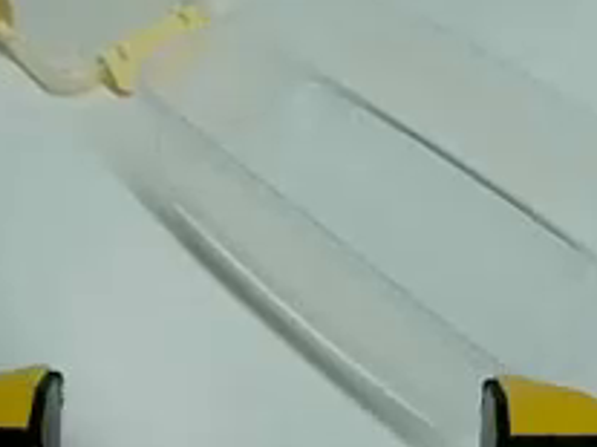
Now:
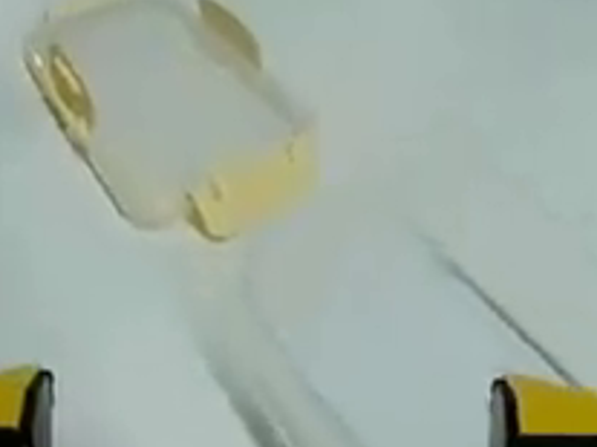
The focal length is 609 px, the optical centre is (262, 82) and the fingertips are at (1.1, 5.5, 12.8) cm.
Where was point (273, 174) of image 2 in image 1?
[172, 35]
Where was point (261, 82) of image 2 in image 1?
out of view
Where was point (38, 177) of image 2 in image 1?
out of view
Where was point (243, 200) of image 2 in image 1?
[143, 55]
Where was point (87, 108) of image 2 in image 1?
[6, 8]
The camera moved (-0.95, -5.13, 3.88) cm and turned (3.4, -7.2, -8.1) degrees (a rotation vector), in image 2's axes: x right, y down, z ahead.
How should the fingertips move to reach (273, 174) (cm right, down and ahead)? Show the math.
Match in image 1: (172, 35)
Lens distortion: small
Without the rotation = (172, 35) rotated by (-3.4, 7.2, 8.1) degrees = (254, 65)
Shift in y = 65 - 174 = -109 px
Pixels from centre = 65 - 82 = -17 px
Depth = (focal length * move down - pixels from centre * move ahead) / shift = (609 * (-5.13) - (-17) * 3.88) / (-109) = (-3124.17 - (-65.96)) / (-109) = -3058.21 / (-109) = 28.1 cm
Right of the camera = (x - centre x) * depth / focal length = (273 - 262) * 28.1 / 609 = 0.5 cm
Down from the camera = (y - centre y) * depth / focal length = (174 - 82) * 28.1 / 609 = 4.2 cm
From the fingertips = (right, down, depth) - fingertips = (0.5, 4.2, 28.1) - (1.1, 5.5, 12.8) = (-0.6, -1.3, 15.3) cm
Between the fingers? no
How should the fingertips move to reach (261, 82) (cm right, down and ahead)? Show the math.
Match in image 1: out of view, so can't triangulate
Estimated depth: about 33.9 cm
Right of the camera = (x - centre x) * depth / focal length = (261 - 262) * 33.9 / 609 = -0.1 cm
Down from the camera = (y - centre y) * depth / focal length = (82 - 82) * 33.9 / 609 = 0.0 cm
From the fingertips = (right, down, depth) - fingertips = (-0.1, 0.0, 33.9) - (1.1, 5.5, 12.8) = (-1.2, -5.5, 21.1) cm
Between the fingers? no
